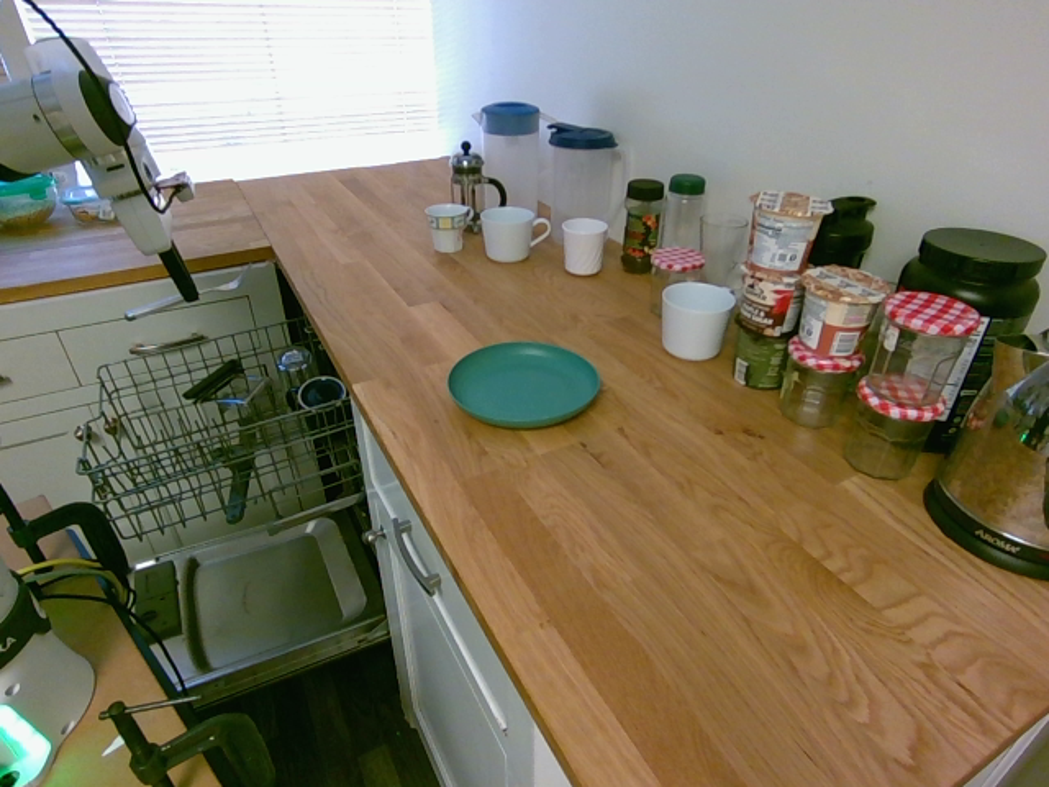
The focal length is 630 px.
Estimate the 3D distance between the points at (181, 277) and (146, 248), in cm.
11.3
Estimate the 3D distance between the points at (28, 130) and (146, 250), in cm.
17.7
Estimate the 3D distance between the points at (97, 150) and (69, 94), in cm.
6.3
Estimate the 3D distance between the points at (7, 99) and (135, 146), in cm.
15.0
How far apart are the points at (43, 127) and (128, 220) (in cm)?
13.4
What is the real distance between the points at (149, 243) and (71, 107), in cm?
17.6
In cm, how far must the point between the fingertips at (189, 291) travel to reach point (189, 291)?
1.1
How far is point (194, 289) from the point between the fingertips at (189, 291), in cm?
1.4
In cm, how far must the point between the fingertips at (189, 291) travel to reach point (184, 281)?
2.4
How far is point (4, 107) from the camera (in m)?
0.70
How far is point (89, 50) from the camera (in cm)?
78.5
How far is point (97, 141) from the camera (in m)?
0.74
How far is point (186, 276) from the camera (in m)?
0.95
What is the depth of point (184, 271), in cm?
94.6
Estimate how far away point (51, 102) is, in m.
0.71
